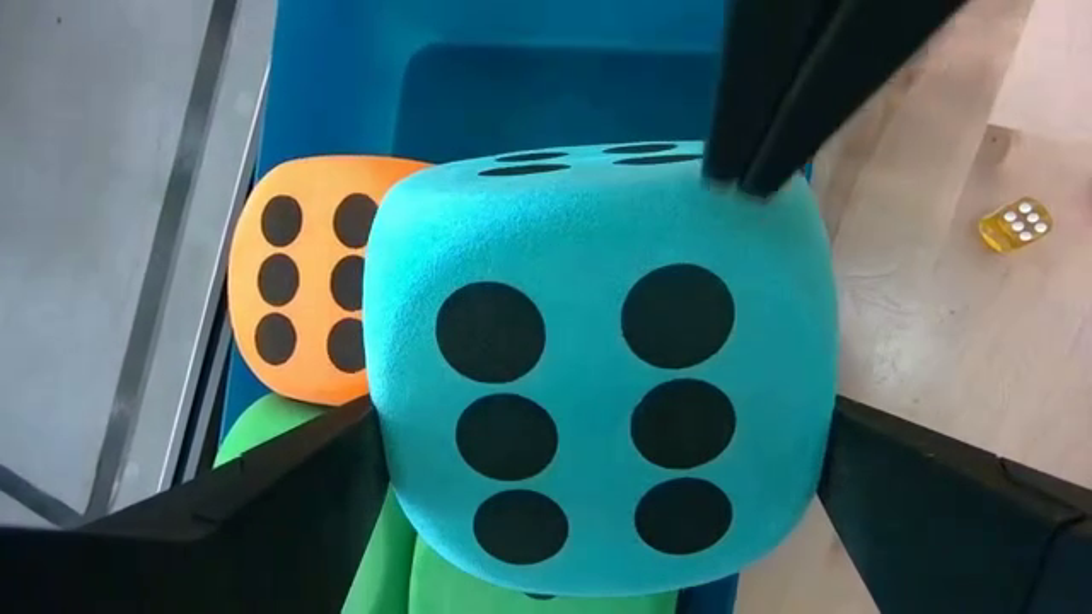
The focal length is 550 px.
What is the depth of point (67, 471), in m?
1.493
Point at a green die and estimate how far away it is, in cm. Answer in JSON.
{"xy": [383, 555], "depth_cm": 16.5}
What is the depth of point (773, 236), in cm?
7.9
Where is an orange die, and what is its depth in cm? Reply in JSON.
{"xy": [306, 272], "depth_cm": 17.3}
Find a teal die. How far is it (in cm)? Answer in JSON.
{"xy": [598, 357], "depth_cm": 8.5}
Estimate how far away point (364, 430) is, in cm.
9.0
